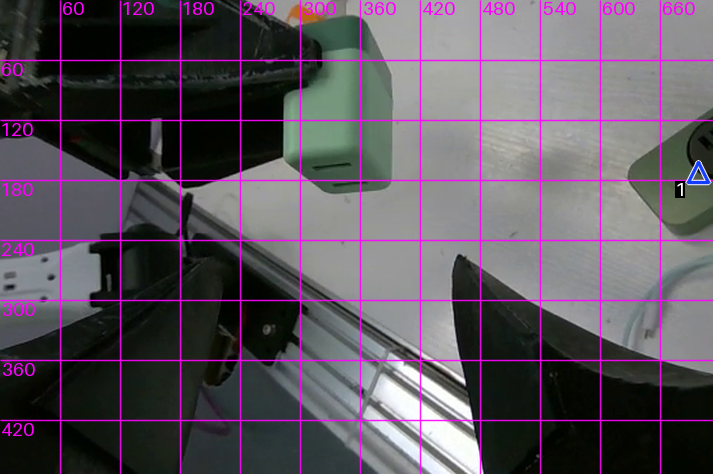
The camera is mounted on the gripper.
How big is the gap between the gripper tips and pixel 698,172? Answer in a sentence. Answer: Pixel 698,172 is located 9.0 inches from the end effector's fingertips.
